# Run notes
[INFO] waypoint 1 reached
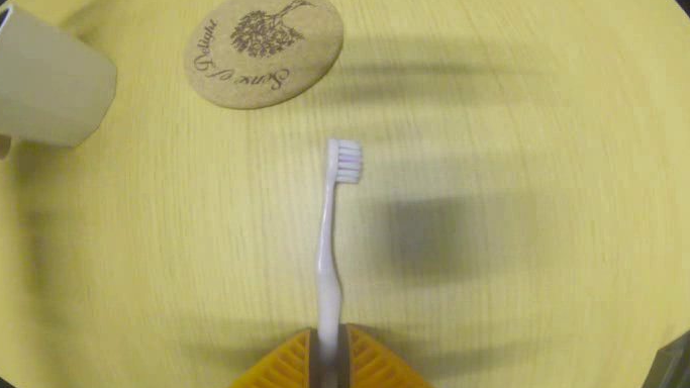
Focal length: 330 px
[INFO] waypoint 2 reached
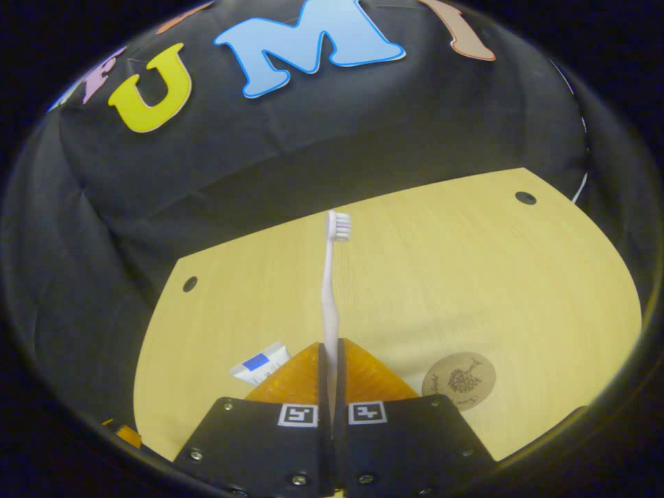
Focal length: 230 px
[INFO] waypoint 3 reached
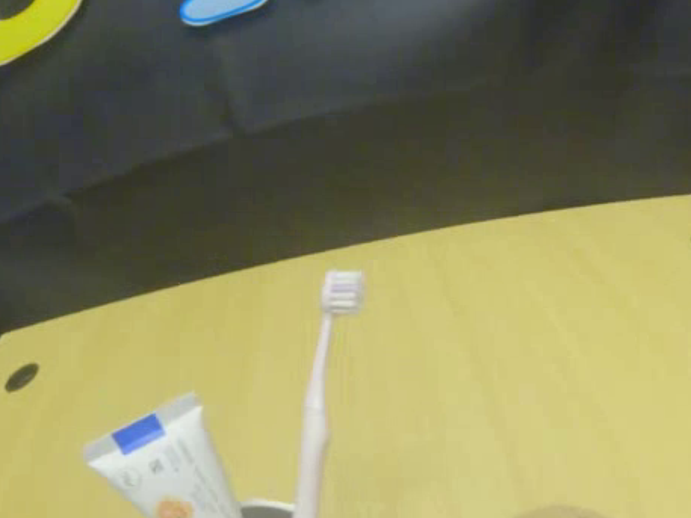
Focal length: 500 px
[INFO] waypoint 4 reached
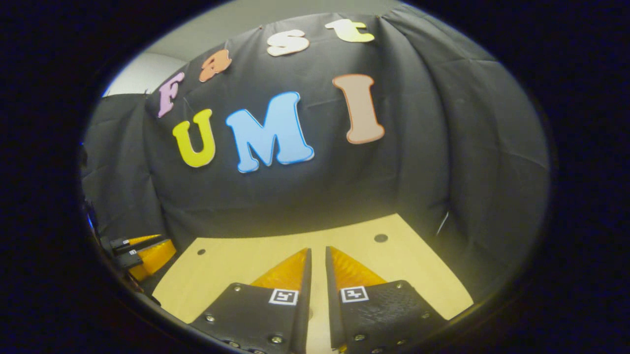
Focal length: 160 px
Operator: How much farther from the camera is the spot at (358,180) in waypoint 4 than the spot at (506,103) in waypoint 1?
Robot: 43.1 cm.
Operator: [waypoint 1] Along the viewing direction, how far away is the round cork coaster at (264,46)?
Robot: 16.8 cm.
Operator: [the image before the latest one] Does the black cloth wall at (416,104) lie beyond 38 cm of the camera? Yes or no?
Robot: Yes.
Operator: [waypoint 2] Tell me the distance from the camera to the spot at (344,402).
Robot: 7.4 cm.
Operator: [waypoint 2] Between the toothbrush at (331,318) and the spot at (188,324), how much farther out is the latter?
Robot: 24.5 cm.
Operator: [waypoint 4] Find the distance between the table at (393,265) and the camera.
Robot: 37.7 cm.
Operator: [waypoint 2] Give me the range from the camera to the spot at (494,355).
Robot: 18.7 cm.
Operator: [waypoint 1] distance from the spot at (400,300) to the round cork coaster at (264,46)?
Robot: 16.7 cm.
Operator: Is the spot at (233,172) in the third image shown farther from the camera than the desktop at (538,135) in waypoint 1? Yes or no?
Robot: Yes.
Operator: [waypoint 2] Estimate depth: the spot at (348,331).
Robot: 28.7 cm.
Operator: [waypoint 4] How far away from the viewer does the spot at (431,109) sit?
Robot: 42.2 cm.
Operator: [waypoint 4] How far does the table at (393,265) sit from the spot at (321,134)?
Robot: 52.6 cm.
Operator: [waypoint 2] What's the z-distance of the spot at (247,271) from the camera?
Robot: 47.9 cm.
